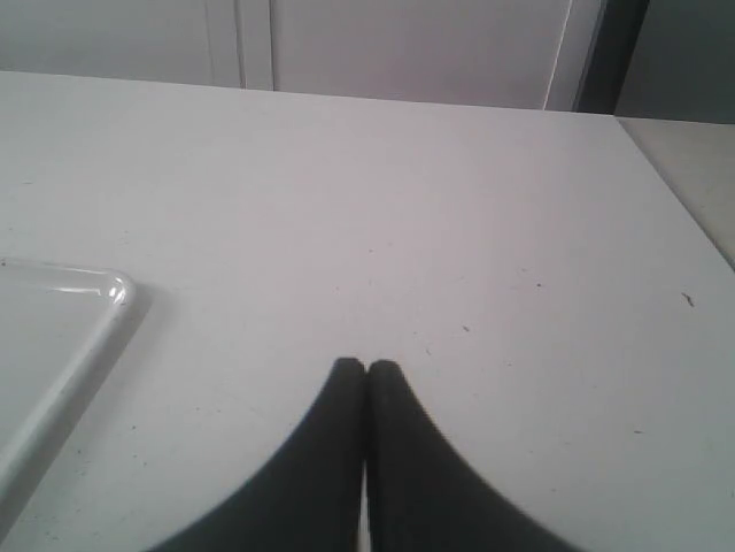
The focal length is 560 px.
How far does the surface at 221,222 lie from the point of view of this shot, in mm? 464 mm.
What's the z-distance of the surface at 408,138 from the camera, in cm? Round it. 62 cm.
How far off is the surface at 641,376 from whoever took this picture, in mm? 350 mm.
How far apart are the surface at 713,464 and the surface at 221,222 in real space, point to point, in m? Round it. 0.37 m.
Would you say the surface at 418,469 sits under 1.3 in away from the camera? No.
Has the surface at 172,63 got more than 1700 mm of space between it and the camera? No.
